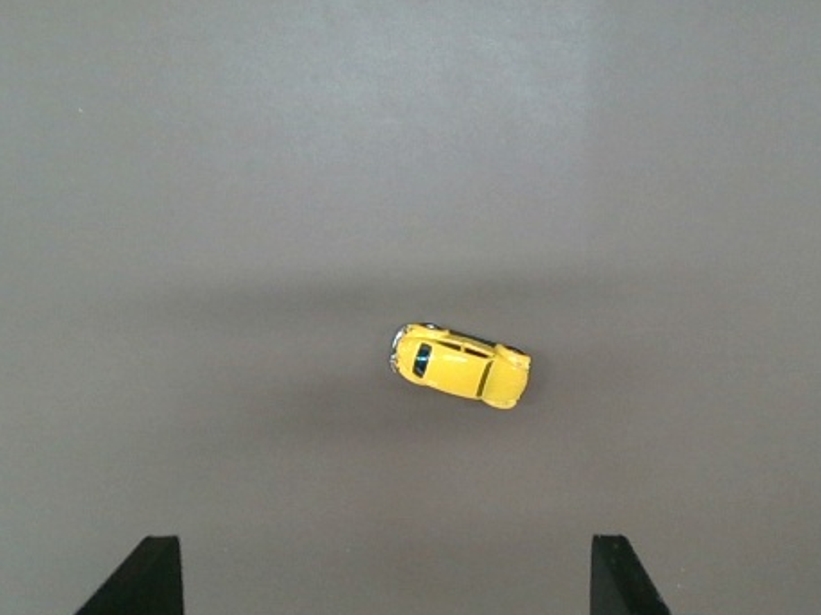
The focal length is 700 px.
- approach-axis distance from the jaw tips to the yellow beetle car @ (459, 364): 35.8 cm
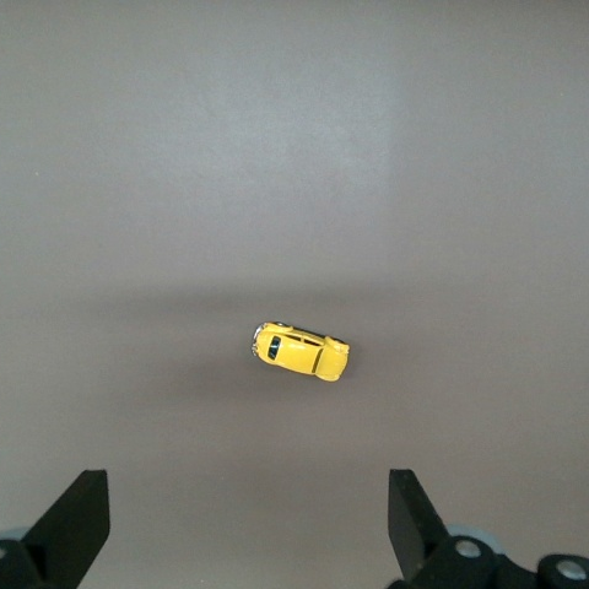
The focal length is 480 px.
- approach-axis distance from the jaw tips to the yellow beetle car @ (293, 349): 35.2 cm
